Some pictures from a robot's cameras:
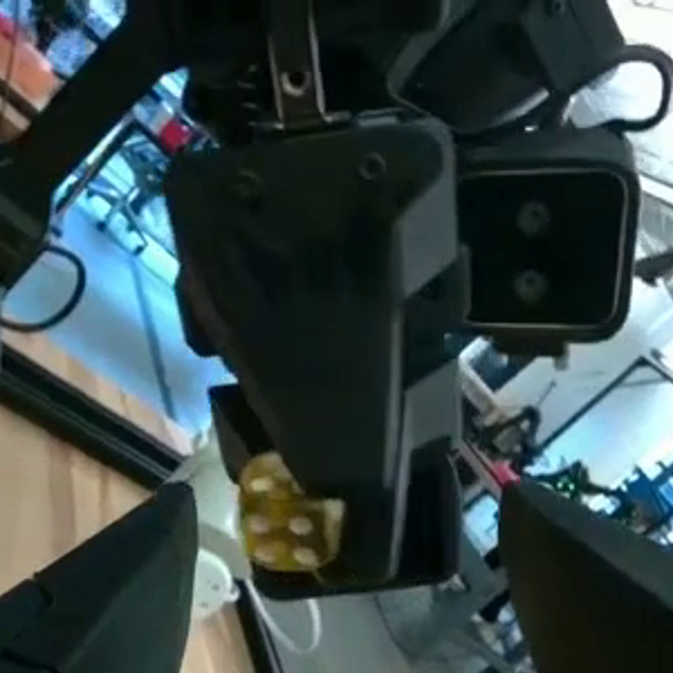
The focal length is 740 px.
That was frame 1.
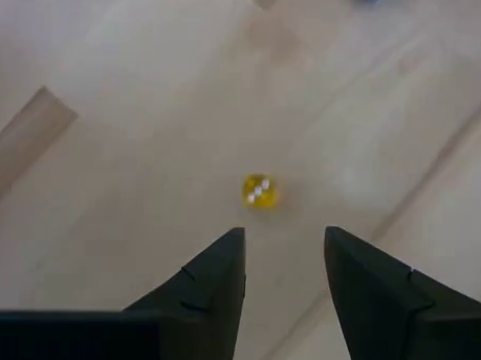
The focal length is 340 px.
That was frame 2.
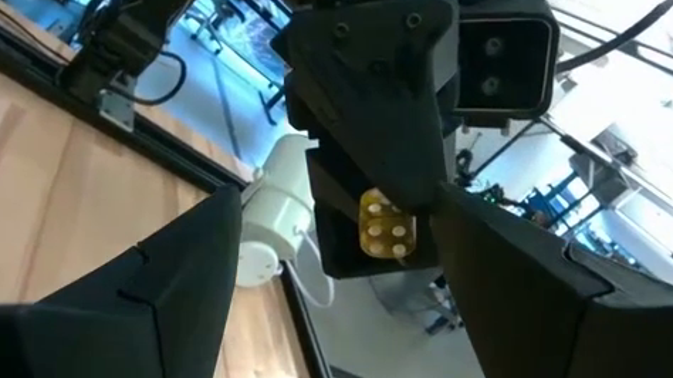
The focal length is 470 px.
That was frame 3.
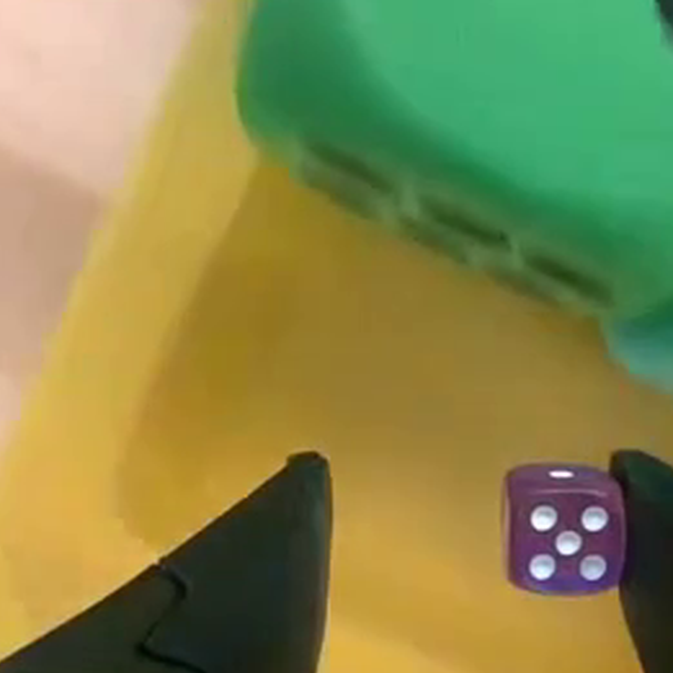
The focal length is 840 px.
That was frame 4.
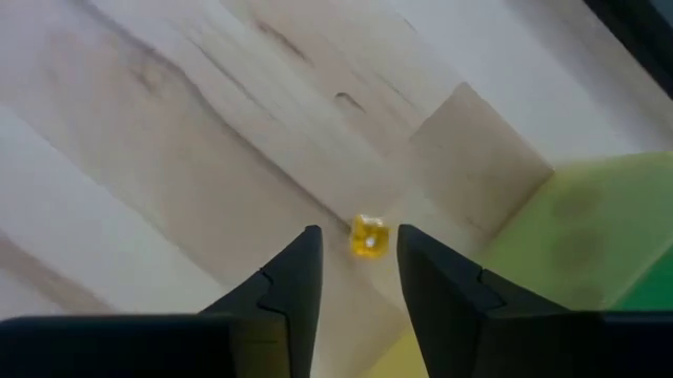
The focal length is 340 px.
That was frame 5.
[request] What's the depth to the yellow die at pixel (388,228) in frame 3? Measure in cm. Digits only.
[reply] 11.6
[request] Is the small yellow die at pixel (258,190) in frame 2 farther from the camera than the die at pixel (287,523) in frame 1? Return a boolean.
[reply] True
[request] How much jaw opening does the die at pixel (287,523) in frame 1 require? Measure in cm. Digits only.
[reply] 1.5
